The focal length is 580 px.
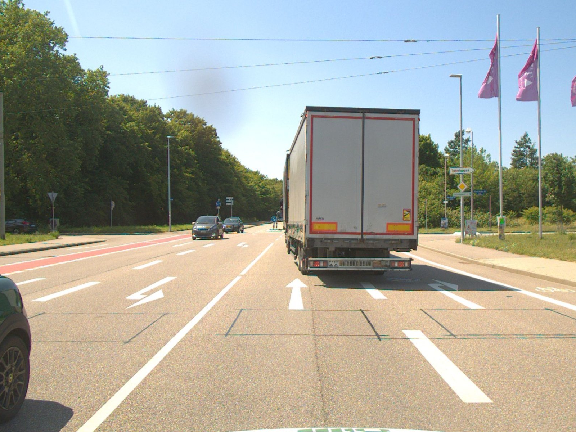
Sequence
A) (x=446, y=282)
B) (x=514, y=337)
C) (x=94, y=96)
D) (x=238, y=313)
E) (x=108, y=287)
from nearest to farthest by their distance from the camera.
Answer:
(x=514, y=337)
(x=238, y=313)
(x=108, y=287)
(x=446, y=282)
(x=94, y=96)

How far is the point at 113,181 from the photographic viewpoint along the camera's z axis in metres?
65.8

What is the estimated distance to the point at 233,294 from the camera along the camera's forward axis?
11.3 meters

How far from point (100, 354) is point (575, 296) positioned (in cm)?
869

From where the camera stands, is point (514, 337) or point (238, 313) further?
point (238, 313)

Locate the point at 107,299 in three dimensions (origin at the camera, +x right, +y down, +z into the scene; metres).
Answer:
(-3.23, 1.42, 10.59)

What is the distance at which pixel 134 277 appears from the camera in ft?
47.5

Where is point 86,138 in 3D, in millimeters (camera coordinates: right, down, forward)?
(-20984, -7686, 61583)

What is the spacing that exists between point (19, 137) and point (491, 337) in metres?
66.8

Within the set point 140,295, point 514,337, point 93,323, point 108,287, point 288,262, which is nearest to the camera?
point 514,337

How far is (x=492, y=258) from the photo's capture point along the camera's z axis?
813 inches

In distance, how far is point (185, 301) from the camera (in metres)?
10.5

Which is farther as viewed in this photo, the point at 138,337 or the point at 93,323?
the point at 93,323

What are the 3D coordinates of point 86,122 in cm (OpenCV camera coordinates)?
(-2119, -939, 6218)

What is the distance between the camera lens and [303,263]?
15.4m

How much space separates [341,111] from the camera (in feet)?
40.4

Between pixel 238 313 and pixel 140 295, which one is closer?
pixel 238 313

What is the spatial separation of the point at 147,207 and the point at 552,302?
6954 centimetres

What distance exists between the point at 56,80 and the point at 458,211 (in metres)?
41.8

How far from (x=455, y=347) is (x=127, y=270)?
11.1 metres

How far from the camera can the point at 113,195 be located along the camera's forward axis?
65.2 metres

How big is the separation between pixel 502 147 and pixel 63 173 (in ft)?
148

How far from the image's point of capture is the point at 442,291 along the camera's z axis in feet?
38.4
